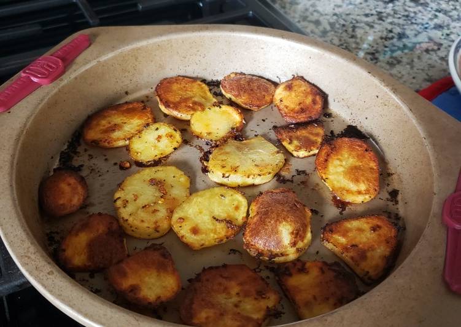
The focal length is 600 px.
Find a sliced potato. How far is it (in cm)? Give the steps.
Position in the image: (228, 297)
Edges: (182, 302), (278, 295)
Size in the image = √((278 − 182)² + (302 − 295)²) = 96 px
True size ≈ 5.7 cm
Depth = focal length × true size / size in the image = 600 × 5.7 / 96 = 35.6 cm
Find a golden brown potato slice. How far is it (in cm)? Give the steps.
Position in the image: (317, 286)
Edges: (278, 281), (358, 291)
Size in the image = √((358 − 278)² + (291 − 281)²) = 81 px
True size ≈ 4.9 cm
Depth = focal length × true size / size in the image = 600 × 4.9 / 81 = 36.3 cm
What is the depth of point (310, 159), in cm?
44.0
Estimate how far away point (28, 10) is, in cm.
51.3
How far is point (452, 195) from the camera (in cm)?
36.5
